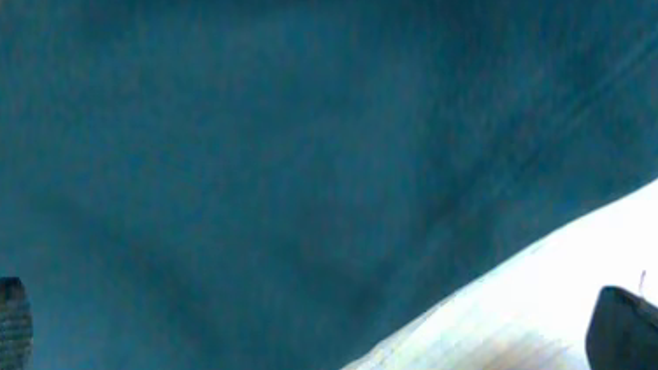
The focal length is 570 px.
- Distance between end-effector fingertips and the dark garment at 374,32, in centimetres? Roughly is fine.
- 7 cm.
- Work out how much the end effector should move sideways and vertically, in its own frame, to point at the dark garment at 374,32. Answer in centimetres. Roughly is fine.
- 1 cm right / 4 cm up.
